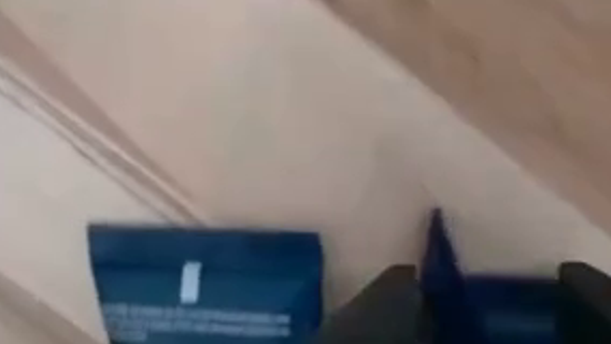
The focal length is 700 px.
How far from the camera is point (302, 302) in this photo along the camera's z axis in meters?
0.121

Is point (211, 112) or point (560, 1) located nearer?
point (560, 1)

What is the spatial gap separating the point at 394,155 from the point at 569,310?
0.035m

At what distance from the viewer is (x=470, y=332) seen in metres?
0.109

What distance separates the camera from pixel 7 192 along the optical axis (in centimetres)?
14.2

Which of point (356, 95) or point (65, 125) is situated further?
point (65, 125)

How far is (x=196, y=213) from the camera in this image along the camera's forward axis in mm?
128

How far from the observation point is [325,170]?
11.5cm

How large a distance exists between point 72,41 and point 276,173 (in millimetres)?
39

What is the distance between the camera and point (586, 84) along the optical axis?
9.3 cm

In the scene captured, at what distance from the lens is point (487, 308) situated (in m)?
0.109

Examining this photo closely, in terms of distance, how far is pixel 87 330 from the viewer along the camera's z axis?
0.495ft

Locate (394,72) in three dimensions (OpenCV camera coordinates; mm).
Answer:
(14, -15, 103)

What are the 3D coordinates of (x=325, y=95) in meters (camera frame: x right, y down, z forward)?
(0.004, -0.012, 0.109)

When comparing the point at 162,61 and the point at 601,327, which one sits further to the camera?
the point at 162,61

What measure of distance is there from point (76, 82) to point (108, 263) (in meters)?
0.033

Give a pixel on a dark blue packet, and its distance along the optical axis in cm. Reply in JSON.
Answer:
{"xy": [437, 274], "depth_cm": 11.0}
